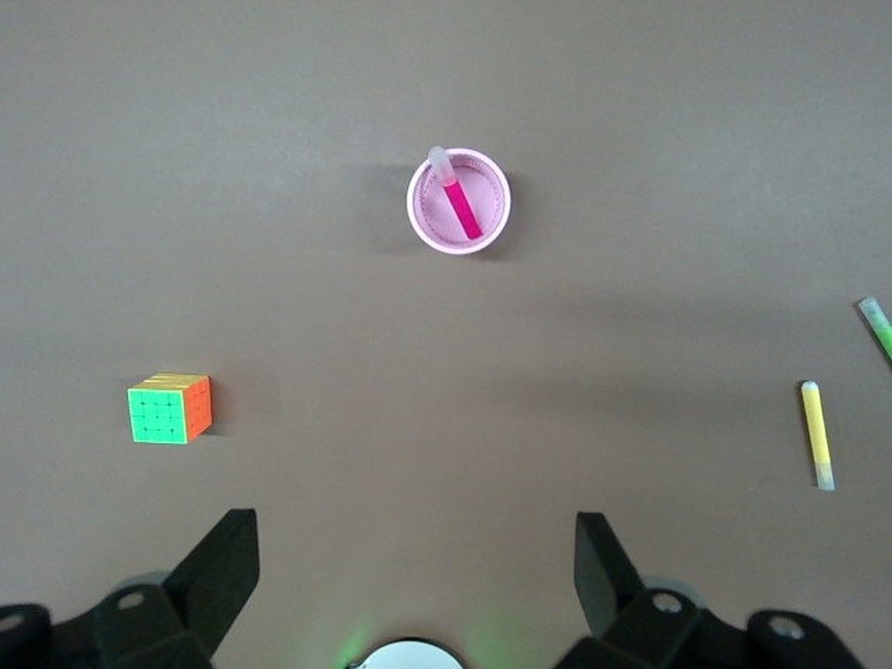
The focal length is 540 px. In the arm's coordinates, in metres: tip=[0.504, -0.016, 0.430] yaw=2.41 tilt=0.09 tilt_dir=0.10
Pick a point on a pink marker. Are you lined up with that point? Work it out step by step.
Pink marker: pixel (438, 156)
Going straight down, the gripper lands at: (463, 337)
Gap right in the image: about -0.014 m
Gap up in the image: about 0.169 m
Image right, in the arm's axes = (cos(yaw), sin(yaw)) = (cos(2.41), sin(2.41)) = (-0.744, 0.668)
Image up, in the arm's axes = (-sin(yaw), cos(yaw)) = (-0.668, -0.744)
Move = gap right * image right + gap up * image up = -0.014 * (-0.744, 0.668) + 0.169 * (-0.668, -0.744) = (-0.102, -0.135) m
Target = tip + move = (0.504, -0.016) + (-0.102, -0.135) = (0.402, -0.151) m
Distance to move = sqrt((-0.102)^2 + (-0.135)^2) = 0.169 m
Lined up (within 0.02 m)? 0.169 >= 0.02, so no
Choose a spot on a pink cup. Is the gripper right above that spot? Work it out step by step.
Pink cup: pixel (481, 187)
Going straight down, the gripper lands at: (463, 337)
Gap right in the image: about 0.021 m
Gap up in the image: about 0.156 m
Image right, in the arm's axes = (cos(yaw), sin(yaw)) = (cos(2.41), sin(2.41)) = (-0.744, 0.668)
Image up, in the arm's axes = (-sin(yaw), cos(yaw)) = (-0.668, -0.744)
Move = gap right * image right + gap up * image up = 0.021 * (-0.744, 0.668) + 0.156 * (-0.668, -0.744) = (-0.120, -0.102) m
Target = tip + move = (0.504, -0.016) + (-0.120, -0.102) = (0.384, -0.118) m
Distance to move = sqrt((-0.120)^2 + (-0.102)^2) = 0.157 m
Lined up (within 0.02 m)? 0.157 >= 0.02, so no
